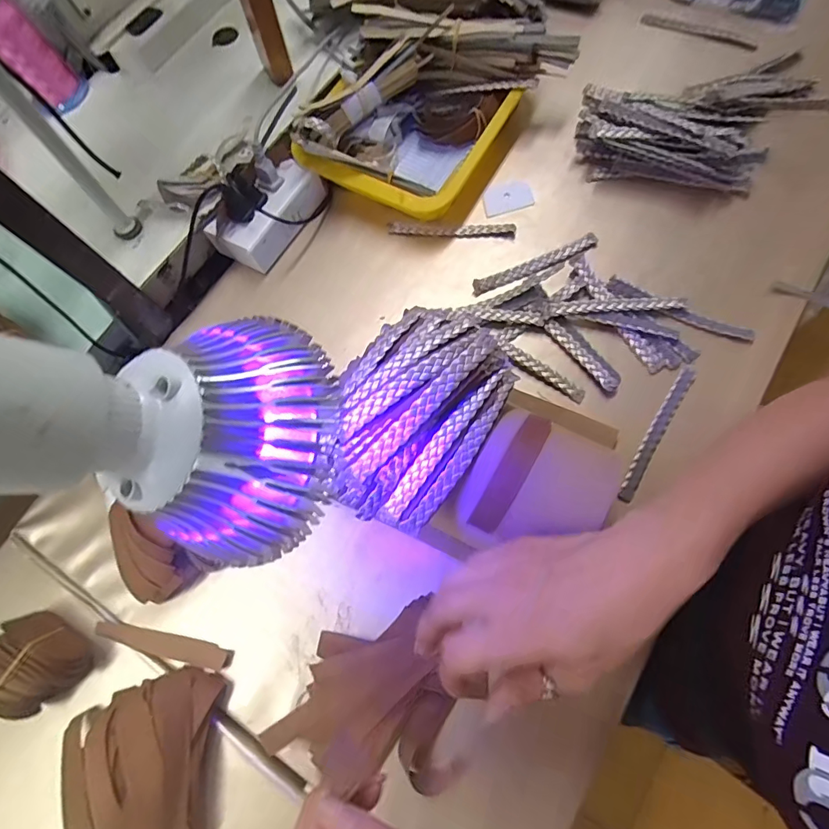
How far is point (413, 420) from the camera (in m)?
0.287
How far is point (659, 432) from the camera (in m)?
0.403
